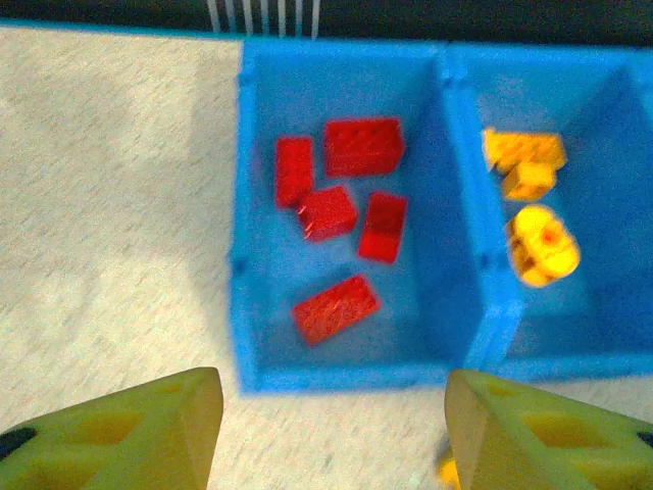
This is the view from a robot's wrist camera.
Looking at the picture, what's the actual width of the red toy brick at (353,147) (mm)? 68 mm
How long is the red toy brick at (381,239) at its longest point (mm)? 58 mm
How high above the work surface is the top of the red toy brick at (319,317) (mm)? 24 mm
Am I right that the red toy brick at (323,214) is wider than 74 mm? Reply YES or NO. NO
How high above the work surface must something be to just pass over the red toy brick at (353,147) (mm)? 49 mm
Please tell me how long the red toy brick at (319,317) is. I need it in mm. 63 mm
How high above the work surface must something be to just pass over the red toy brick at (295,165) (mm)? 26 mm
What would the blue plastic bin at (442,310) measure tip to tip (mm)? 244 mm
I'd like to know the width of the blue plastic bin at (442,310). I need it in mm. 152 mm
